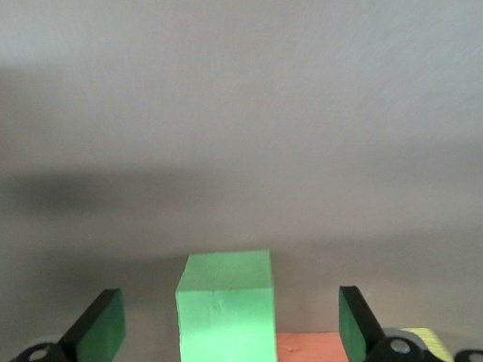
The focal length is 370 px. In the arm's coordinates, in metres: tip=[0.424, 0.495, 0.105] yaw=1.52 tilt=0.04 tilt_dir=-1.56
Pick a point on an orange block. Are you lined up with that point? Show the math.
Orange block: at (313, 358)
Where the gripper would land: (247, 223)
Offset right in the image ≈ 0.047 m
Offset up in the image ≈ -0.089 m
Image right, in the arm's axes = (cos(yaw), sin(yaw)) = (cos(1.52), sin(1.52)) = (0.051, 0.999)
Image up, in the arm's axes = (-sin(yaw), cos(yaw)) = (-0.999, 0.051)
Move = offset right × image right + offset up × image up = 0.047 × (0.051, 0.999) + (-0.089) × (-0.999, 0.051) = (0.091, 0.042) m
Goal = tip + move = (0.424, 0.495) + (0.091, 0.042) = (0.515, 0.537) m
Length of the move = √(0.091² + 0.042²) = 0.100 m
Lined up (within 0.02 m)? 0.100 ≥ 0.02, so no
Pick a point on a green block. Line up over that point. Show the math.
Green block: at (223, 295)
Where the gripper would land: (247, 223)
Offset right in the image ≈ -0.010 m
Offset up in the image ≈ -0.025 m
Image right, in the arm's axes = (cos(yaw), sin(yaw)) = (cos(1.52), sin(1.52)) = (0.051, 0.999)
Image up, in the arm's axes = (-sin(yaw), cos(yaw)) = (-0.999, 0.051)
Move = offset right × image right + offset up × image up = -0.010 × (0.051, 0.999) + (-0.025) × (-0.999, 0.051) = (0.024, -0.011) m
Goal = tip + move = (0.424, 0.495) + (0.024, -0.011) = (0.448, 0.484) m
Length of the move = √(0.024² + (-0.011)²) = 0.026 m
Already lined up (within 0.02 m)? 0.026 ≥ 0.02, so no
